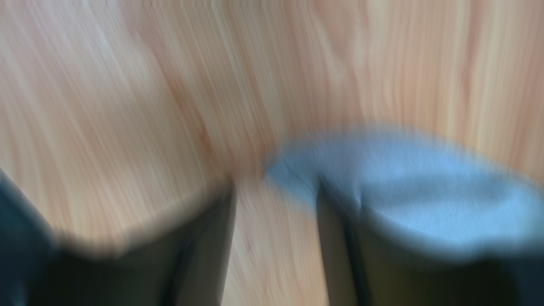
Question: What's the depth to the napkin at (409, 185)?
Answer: 19 centimetres

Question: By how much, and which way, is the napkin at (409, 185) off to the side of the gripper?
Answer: 9 centimetres to the right

